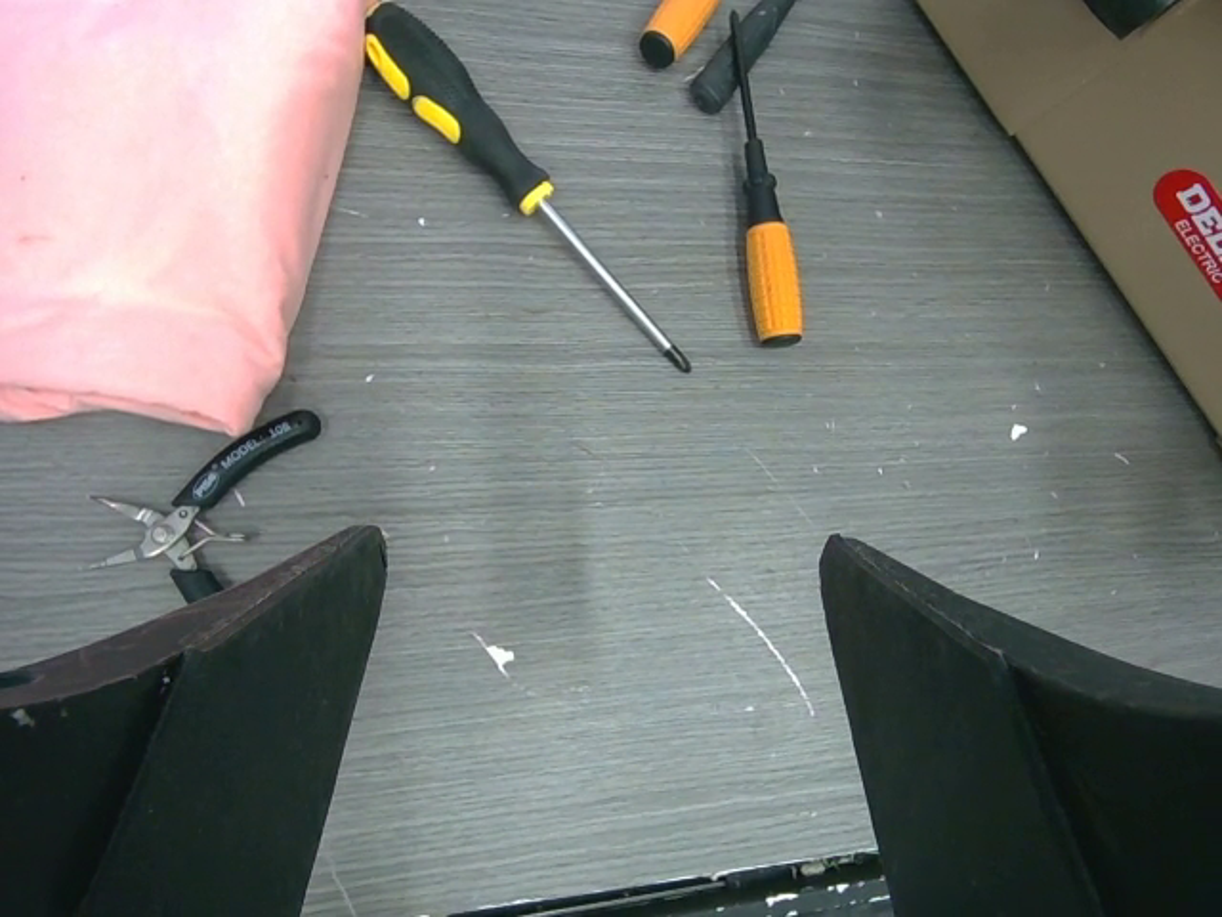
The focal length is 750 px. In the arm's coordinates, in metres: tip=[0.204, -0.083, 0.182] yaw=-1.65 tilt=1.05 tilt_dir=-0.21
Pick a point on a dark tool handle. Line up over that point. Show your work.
Dark tool handle: at (291, 430)
Going straight down, the gripper lands at: (509, 561)
Error right in the picture ≈ -0.088 m
Error up in the picture ≈ 0.048 m
Picture right, in the arm's axes = (cos(yaw), sin(yaw)) = (cos(-1.65), sin(-1.65)) = (-0.079, -0.997)
Picture up, in the arm's axes = (-sin(yaw), cos(yaw)) = (0.997, -0.079)
Move = error right × picture right + error up × picture up = -0.088 × (-0.079, -0.997) + 0.048 × (0.997, -0.079) = (0.055, 0.084) m
Goal = tip + move = (0.204, -0.083) + (0.055, 0.084) = (0.259, 0.001) m
Distance to move = √(0.055² + 0.084²) = 0.100 m
Already lined up (within 0.02 m)? 0.100 ≥ 0.02, so no
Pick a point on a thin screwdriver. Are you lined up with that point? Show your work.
Thin screwdriver: at (774, 281)
Going straight down, the gripper lands at: (509, 561)
Error right in the picture ≈ 0.110 m
Error up in the picture ≈ 0.125 m
Picture right, in the arm's axes = (cos(yaw), sin(yaw)) = (cos(-1.65), sin(-1.65)) = (-0.079, -0.997)
Picture up, in the arm's axes = (-sin(yaw), cos(yaw)) = (0.997, -0.079)
Move = error right × picture right + error up × picture up = 0.110 × (-0.079, -0.997) + 0.125 × (0.997, -0.079) = (0.116, -0.120) m
Goal = tip + move = (0.204, -0.083) + (0.116, -0.120) = (0.320, -0.203) m
Distance to move = √(0.116² + (-0.120)²) = 0.167 m
Lined up (within 0.02 m)? 0.167 ≥ 0.02, so no
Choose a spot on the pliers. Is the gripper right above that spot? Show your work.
Pliers: at (167, 530)
Going straight down, the gripper lands at: (509, 561)
Error right in the picture ≈ -0.130 m
Error up in the picture ≈ 0.009 m
Picture right, in the arm's axes = (cos(yaw), sin(yaw)) = (cos(-1.65), sin(-1.65)) = (-0.079, -0.997)
Picture up, in the arm's axes = (-sin(yaw), cos(yaw)) = (0.997, -0.079)
Move = error right × picture right + error up × picture up = -0.130 × (-0.079, -0.997) + 0.009 × (0.997, -0.079) = (0.019, 0.129) m
Goal = tip + move = (0.204, -0.083) + (0.019, 0.129) = (0.223, 0.046) m
Distance to move = √(0.019² + 0.129²) = 0.130 m
Lined up (within 0.02 m)? 0.130 ≥ 0.02, so no
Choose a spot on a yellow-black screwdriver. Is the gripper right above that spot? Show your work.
Yellow-black screwdriver: at (417, 65)
Going straight down, the gripper lands at: (509, 561)
Error right in the picture ≈ -0.049 m
Error up in the picture ≈ 0.197 m
Picture right, in the arm's axes = (cos(yaw), sin(yaw)) = (cos(-1.65), sin(-1.65)) = (-0.079, -0.997)
Picture up, in the arm's axes = (-sin(yaw), cos(yaw)) = (0.997, -0.079)
Move = error right × picture right + error up × picture up = -0.049 × (-0.079, -0.997) + 0.197 × (0.997, -0.079) = (0.200, 0.033) m
Goal = tip + move = (0.204, -0.083) + (0.200, 0.033) = (0.404, -0.050) m
Distance to move = √(0.200² + 0.033²) = 0.203 m
Lined up (within 0.02 m)? 0.203 ≥ 0.02, so no
